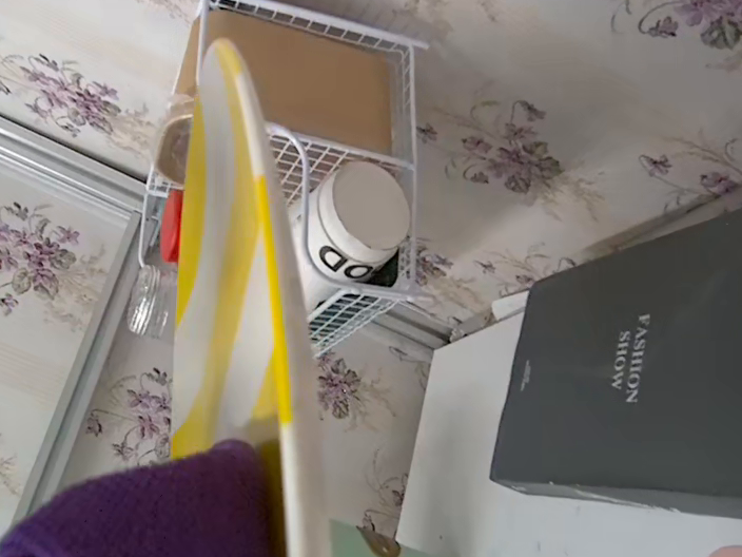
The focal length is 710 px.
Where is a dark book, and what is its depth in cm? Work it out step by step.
Position in the image: (679, 353)
Endpoints: (663, 507), (683, 229)
Size in pixels = sqrt((683 - 663)^2 + (507 - 229)^2) = 279 px
Real size: about 17.6 cm
Depth = focal length * real size / size in pixels = 710 * 17.6 / 279 = 44.8 cm
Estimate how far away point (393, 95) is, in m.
0.509
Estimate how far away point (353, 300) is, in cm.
47.1
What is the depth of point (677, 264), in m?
0.481
